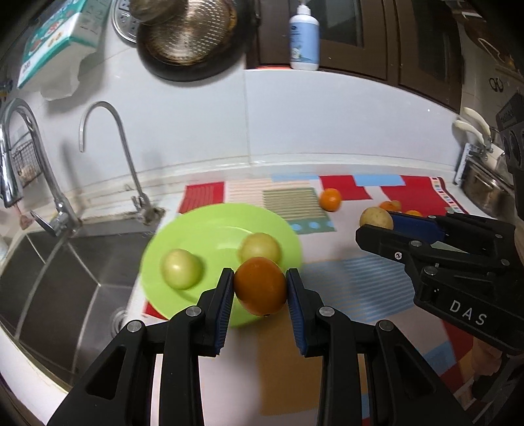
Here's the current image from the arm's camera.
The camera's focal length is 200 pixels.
For the small orange at [330, 200], the width is 40 mm.
